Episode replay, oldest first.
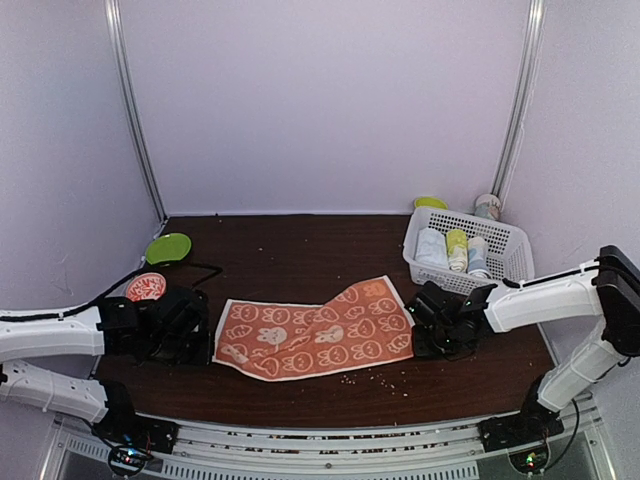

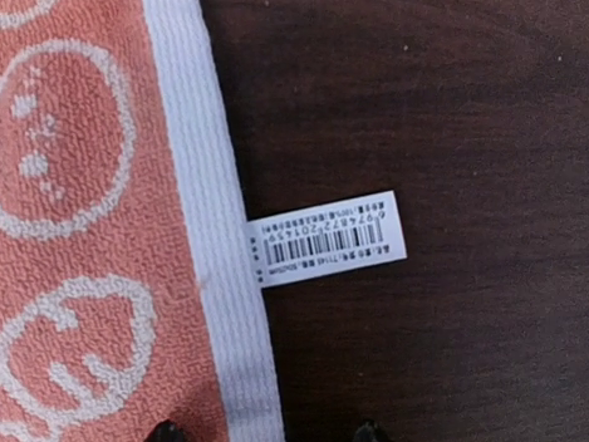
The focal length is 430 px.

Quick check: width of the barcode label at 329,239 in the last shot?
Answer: about 1.6 cm
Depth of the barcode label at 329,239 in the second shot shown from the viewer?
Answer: about 9.4 cm
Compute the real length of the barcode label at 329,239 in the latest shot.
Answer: about 3.4 cm
